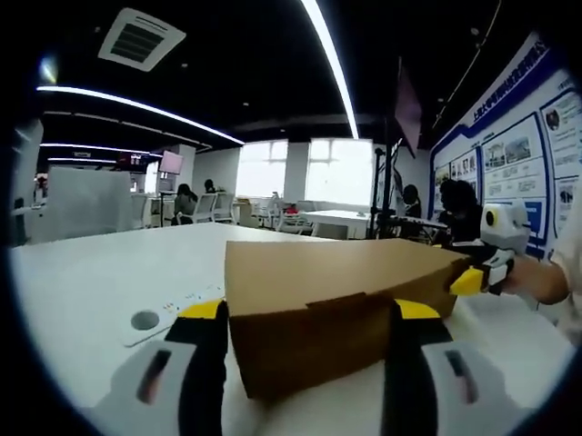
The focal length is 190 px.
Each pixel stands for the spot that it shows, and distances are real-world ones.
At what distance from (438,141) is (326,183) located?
10.178ft

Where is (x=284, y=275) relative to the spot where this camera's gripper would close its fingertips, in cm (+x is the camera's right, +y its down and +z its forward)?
(-1.2, -1.1, 0.7)

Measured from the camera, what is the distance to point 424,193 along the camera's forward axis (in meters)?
4.20

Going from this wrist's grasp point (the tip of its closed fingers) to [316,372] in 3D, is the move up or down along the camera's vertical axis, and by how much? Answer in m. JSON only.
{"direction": "down", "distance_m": 0.059}

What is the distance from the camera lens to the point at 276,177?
5.21m

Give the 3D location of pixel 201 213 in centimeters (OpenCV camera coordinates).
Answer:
(-156.7, -11.2, 258.9)

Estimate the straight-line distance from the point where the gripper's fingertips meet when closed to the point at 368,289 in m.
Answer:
0.05

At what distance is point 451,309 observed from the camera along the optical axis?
0.642 ft

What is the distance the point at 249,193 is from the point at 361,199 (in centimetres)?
314.8

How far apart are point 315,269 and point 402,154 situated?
520.2 cm

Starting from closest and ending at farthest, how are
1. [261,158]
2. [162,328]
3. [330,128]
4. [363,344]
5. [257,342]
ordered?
1. [257,342]
2. [363,344]
3. [162,328]
4. [330,128]
5. [261,158]

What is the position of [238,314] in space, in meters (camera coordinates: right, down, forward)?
(-0.031, 0.045, 0.079)

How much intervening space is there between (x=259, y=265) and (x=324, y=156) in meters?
5.08

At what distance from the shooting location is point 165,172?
255.2 cm

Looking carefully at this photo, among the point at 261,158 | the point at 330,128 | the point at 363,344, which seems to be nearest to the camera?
the point at 363,344

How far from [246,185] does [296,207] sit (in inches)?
74.73

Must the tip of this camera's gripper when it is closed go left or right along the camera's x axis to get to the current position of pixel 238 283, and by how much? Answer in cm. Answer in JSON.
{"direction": "left", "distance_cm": 3.9}

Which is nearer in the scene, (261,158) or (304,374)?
(304,374)

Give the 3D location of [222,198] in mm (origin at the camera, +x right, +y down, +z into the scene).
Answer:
(-1497, -397, 3220)

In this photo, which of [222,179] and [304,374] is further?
[222,179]

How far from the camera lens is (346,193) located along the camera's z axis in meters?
4.77

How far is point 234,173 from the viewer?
17.610ft

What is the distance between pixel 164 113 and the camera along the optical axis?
2.59m

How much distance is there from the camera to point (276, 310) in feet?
0.29

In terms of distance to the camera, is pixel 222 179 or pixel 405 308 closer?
pixel 405 308

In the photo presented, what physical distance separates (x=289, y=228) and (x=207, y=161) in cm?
471.3

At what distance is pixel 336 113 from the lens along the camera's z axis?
3.72 metres
